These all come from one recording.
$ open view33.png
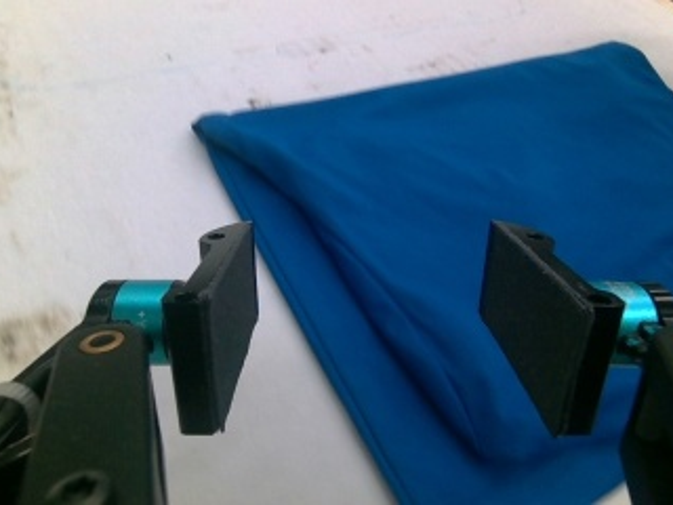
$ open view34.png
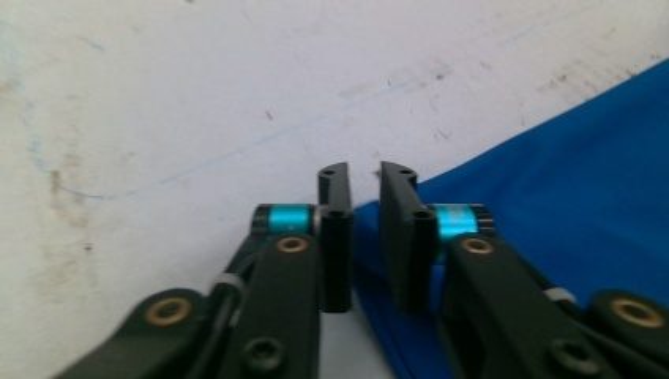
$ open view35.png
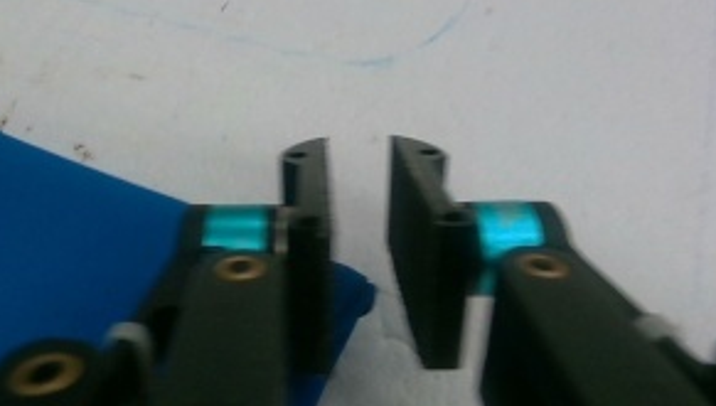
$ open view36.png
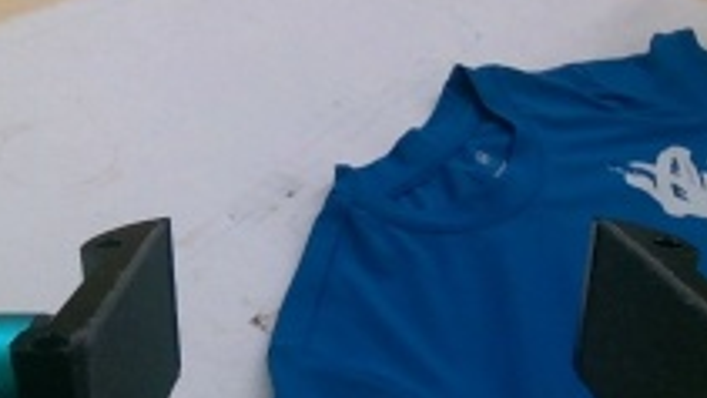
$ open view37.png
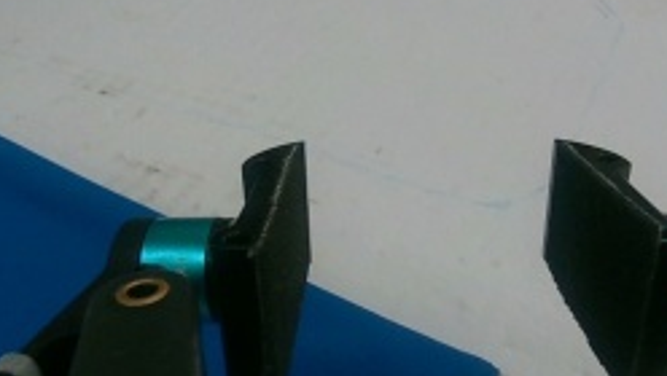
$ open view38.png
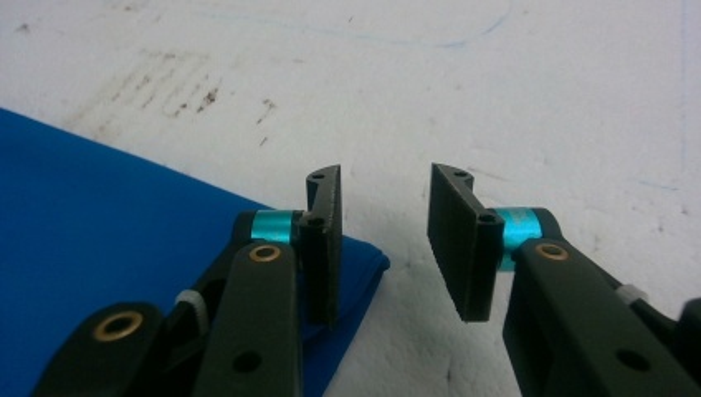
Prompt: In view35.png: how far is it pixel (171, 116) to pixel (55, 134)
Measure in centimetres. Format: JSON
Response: {"value_cm": 3.6}

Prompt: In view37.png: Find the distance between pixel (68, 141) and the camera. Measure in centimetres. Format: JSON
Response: {"value_cm": 28.8}

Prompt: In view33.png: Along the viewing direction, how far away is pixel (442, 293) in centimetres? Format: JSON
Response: {"value_cm": 19.0}

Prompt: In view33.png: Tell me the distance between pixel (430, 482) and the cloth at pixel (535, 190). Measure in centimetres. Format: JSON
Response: {"value_cm": 16.4}

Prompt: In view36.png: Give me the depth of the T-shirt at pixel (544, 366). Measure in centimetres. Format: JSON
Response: {"value_cm": 24.8}

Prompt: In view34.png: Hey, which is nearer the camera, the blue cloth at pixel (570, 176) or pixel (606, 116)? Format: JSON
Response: {"value": "blue cloth at pixel (570, 176)"}

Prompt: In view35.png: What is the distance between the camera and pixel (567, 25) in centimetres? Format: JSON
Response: {"value_cm": 16.5}

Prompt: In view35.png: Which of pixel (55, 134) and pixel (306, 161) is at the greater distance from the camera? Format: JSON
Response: {"value": "pixel (55, 134)"}

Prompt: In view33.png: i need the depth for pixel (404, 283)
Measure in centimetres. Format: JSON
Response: {"value_cm": 18.9}

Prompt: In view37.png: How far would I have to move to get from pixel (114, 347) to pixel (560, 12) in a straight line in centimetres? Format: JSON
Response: {"value_cm": 31.6}

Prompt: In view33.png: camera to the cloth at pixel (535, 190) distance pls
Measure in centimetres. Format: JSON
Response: {"value_cm": 24.6}

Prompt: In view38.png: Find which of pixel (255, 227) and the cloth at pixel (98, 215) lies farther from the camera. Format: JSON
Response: {"value": "cloth at pixel (98, 215)"}

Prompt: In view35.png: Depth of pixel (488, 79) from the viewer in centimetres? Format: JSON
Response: {"value_cm": 15.6}

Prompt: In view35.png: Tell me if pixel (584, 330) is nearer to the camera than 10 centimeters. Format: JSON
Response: {"value": true}

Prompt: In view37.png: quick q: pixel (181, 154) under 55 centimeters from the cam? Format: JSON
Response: {"value": true}

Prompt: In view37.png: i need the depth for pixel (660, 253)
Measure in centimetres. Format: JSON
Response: {"value_cm": 7.5}

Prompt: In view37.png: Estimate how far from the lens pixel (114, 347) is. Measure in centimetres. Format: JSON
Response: {"value_cm": 6.3}

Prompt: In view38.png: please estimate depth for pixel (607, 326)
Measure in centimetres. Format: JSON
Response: {"value_cm": 5.2}

